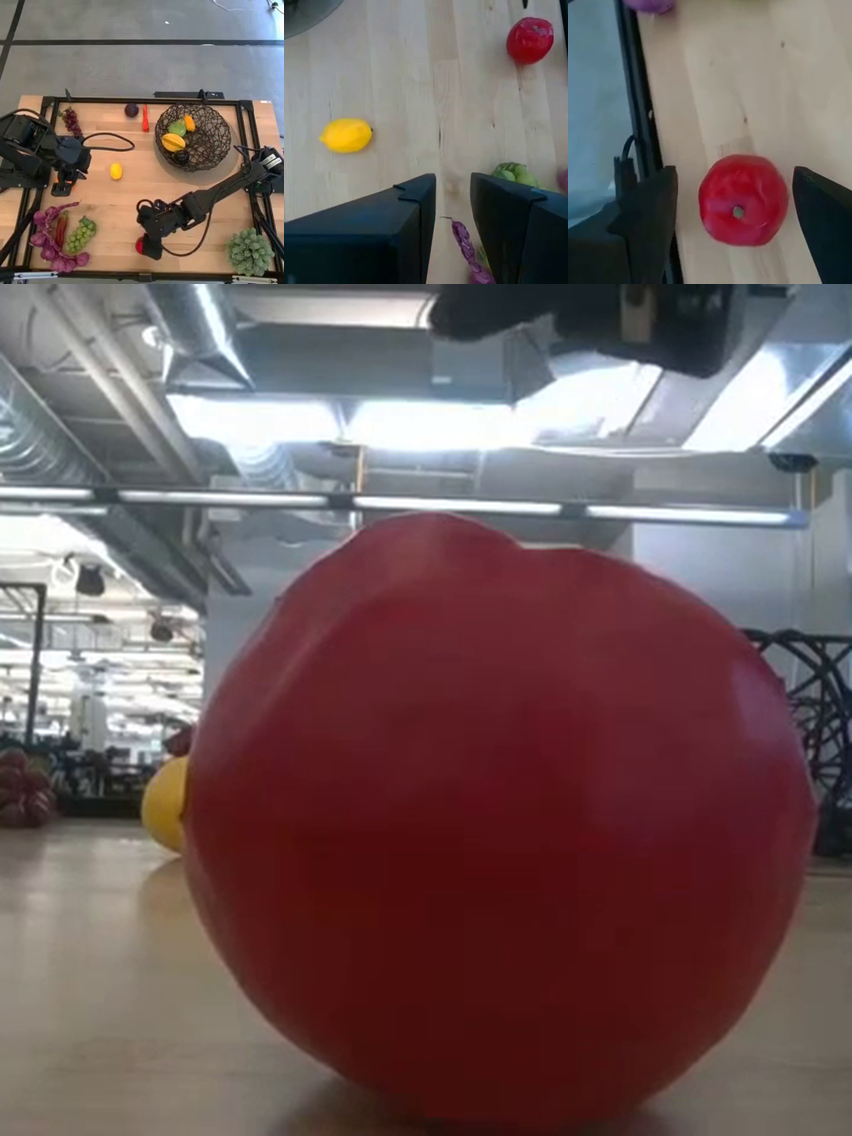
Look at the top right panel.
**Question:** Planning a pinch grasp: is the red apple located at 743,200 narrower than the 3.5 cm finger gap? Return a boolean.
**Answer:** false

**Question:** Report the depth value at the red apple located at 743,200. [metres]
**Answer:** 0.184

